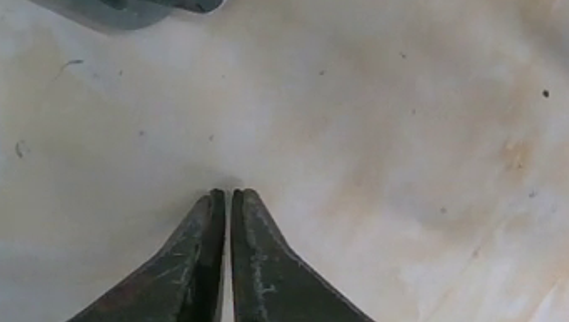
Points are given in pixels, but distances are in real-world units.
**Question:** how far apart the spot at pixel 262,19 and the spot at pixel 74,209
**Answer:** ~51 mm

**Question:** the depth at the spot at pixel 74,209?
**Answer:** ~137 mm

**Question:** Tell me how far into the scene the spot at pixel 336,207 sits, measured from the camera.
**Answer:** ~168 mm

